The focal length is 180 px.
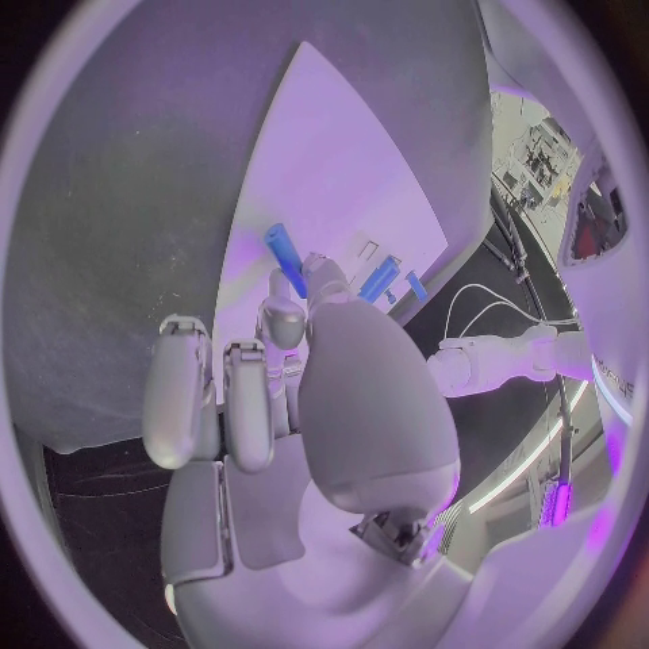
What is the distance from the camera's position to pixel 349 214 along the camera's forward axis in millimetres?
139

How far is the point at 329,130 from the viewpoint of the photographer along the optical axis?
0.276 ft

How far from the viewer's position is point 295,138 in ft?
0.262

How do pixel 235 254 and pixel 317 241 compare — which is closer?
pixel 235 254

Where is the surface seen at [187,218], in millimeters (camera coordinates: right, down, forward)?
(-75, -48, 82)

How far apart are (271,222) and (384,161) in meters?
0.096

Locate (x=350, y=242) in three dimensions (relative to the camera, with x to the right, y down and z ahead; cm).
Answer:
(3.2, -6.2, 16.5)

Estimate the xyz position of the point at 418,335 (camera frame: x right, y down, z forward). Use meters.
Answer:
(0.417, 0.041, 0.688)

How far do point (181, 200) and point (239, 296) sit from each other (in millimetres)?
82

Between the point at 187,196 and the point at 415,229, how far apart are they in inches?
9.60

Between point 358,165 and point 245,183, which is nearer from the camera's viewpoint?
point 245,183

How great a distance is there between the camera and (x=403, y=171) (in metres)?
0.130

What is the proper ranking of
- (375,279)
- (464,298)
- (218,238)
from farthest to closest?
(464,298) > (375,279) > (218,238)

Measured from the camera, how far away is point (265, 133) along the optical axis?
7.2 centimetres

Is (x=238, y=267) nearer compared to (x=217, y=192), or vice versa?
(x=217, y=192)

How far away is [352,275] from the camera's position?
19.5cm

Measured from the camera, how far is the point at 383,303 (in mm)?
334

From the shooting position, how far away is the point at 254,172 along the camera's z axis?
3.30 inches

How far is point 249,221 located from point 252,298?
0.065 metres

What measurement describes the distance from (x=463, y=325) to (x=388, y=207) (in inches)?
26.15

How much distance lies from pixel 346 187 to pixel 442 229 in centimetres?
24.0

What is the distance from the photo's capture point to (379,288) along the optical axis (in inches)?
8.24

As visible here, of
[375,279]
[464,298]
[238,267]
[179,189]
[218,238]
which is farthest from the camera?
[464,298]
